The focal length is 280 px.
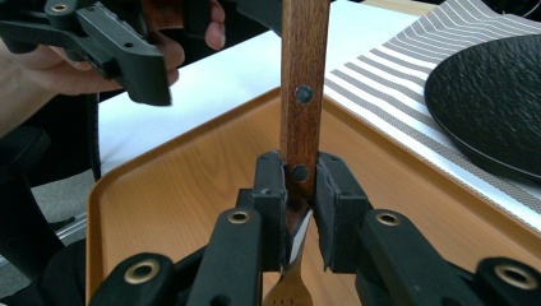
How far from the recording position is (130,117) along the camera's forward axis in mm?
405

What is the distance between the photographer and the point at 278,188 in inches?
2.94

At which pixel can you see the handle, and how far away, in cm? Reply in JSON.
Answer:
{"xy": [301, 96], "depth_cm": 7.8}

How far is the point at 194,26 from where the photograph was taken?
0.209 metres

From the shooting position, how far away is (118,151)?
13.78 inches

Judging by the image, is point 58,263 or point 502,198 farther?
point 58,263

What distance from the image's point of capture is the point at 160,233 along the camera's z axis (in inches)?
9.34

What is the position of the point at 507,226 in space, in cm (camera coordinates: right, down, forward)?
(14.9, 4.6, 17.3)

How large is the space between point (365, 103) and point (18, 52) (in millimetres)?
303

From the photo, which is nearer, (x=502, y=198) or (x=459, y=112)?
(x=502, y=198)

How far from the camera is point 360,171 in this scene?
0.775ft

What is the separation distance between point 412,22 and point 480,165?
0.903ft

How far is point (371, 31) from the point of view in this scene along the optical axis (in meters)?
0.429

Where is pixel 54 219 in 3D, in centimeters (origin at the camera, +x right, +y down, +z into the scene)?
(-103.5, 32.3, 132.0)

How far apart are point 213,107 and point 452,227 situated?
0.294 meters

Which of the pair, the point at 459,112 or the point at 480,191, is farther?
the point at 459,112

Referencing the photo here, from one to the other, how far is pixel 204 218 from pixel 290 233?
0.168 m

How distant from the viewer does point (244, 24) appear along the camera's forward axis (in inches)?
21.92
